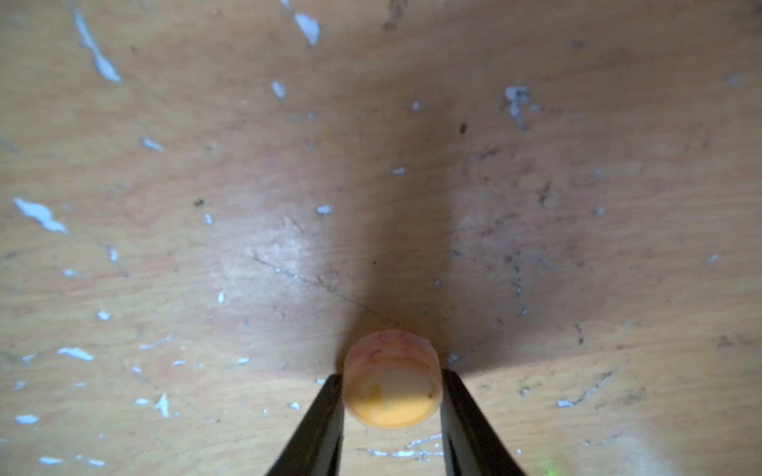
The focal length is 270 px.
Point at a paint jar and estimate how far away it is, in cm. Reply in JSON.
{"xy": [393, 371], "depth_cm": 8.2}
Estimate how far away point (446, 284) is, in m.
0.080
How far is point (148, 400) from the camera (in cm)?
10.0
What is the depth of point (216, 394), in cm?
9.9
